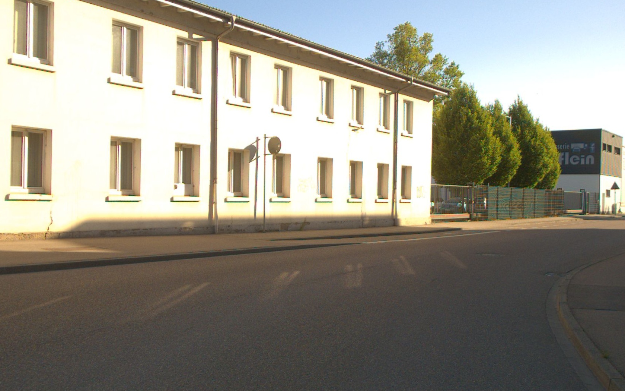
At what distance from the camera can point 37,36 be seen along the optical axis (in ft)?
48.7

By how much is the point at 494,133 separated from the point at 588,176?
26619 mm

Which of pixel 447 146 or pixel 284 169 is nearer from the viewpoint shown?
pixel 284 169

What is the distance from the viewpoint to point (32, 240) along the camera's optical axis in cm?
1433

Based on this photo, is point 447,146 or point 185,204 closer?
point 185,204

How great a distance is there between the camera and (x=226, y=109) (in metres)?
19.4

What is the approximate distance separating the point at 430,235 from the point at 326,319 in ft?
56.7

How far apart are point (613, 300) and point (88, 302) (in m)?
7.53

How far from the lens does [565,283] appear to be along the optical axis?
36.0 feet

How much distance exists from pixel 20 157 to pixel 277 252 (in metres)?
6.67

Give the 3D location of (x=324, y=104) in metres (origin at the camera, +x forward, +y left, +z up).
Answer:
(23.92, -0.46, 3.45)

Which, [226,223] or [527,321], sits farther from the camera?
[226,223]

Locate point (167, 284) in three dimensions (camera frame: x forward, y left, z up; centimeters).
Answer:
(966, 234, -137)

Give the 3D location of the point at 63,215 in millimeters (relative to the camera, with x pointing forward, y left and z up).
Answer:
(14948, 6253, -469)

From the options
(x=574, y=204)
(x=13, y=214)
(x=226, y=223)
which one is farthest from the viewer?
(x=574, y=204)

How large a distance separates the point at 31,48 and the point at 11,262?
6.16 meters

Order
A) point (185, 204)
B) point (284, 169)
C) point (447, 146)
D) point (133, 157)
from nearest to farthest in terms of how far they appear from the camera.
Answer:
point (133, 157)
point (185, 204)
point (284, 169)
point (447, 146)

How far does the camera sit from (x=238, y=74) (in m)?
20.0

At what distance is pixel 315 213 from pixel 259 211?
322cm

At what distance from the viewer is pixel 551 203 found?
1898 inches

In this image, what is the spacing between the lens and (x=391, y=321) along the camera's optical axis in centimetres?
759

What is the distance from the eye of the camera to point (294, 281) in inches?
415

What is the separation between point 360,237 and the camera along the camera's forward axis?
70.0 ft
